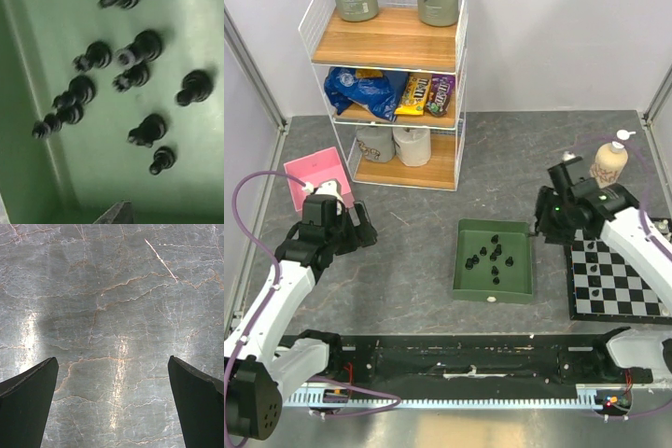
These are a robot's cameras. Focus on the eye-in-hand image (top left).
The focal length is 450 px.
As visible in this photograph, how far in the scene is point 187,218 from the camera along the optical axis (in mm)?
324

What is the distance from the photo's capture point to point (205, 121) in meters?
0.293

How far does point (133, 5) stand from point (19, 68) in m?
0.104

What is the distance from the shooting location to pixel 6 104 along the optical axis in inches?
13.02

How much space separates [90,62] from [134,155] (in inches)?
3.09

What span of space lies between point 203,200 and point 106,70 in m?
0.115

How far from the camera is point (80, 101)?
0.323 meters

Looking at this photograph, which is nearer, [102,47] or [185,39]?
[185,39]

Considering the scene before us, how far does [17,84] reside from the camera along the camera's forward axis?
34.0 centimetres

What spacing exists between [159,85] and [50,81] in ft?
0.283

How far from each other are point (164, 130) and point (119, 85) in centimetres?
4.6

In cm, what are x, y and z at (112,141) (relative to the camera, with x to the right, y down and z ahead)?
(0.1, 2.2, 33.6)

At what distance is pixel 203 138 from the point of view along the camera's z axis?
298 millimetres

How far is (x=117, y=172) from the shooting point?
0.345 metres

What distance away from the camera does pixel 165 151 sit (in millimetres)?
312

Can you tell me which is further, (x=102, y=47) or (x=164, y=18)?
(x=102, y=47)

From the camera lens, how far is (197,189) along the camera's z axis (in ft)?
1.034

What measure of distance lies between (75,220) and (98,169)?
0.047 metres

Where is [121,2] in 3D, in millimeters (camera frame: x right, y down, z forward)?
(7, -65, 280)

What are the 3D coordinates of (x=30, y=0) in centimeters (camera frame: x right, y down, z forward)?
(-5.2, -7.4, 32.5)
